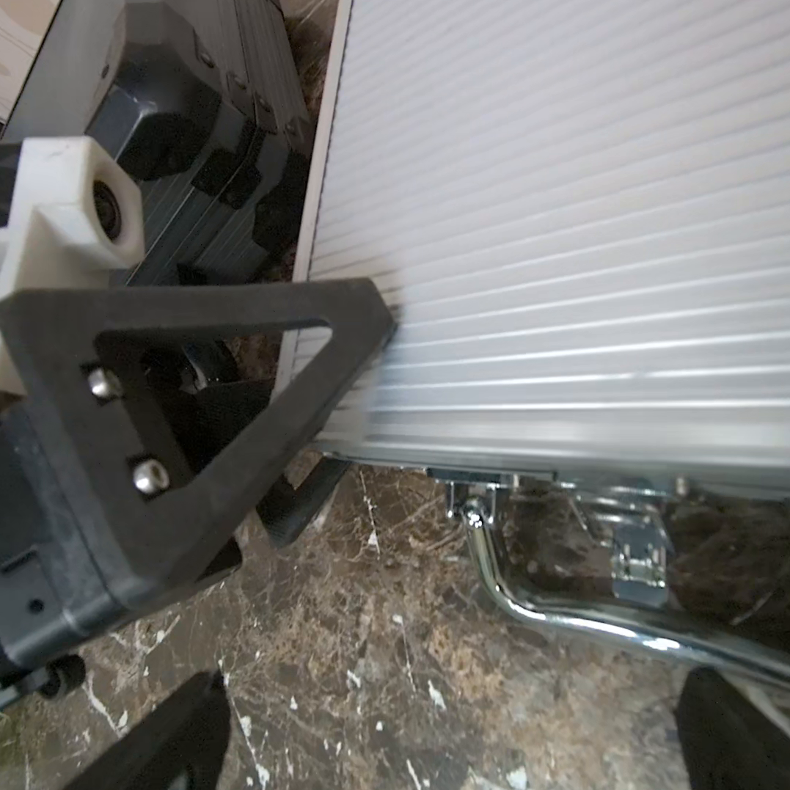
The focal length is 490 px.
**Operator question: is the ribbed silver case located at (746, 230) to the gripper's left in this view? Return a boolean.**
false

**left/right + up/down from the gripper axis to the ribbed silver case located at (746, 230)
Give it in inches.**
1.9 inches to the right; 3.0 inches up

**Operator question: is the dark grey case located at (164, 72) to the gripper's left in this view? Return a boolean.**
true

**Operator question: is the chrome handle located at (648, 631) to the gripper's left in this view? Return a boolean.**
false

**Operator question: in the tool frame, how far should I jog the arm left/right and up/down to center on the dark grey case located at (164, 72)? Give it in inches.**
4.7 inches to the left; 4.5 inches up

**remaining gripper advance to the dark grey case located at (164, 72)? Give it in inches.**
around 6.8 inches

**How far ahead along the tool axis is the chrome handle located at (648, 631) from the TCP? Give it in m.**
around 0.032 metres

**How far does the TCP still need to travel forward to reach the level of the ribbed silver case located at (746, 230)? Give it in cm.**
around 2.5 centimetres

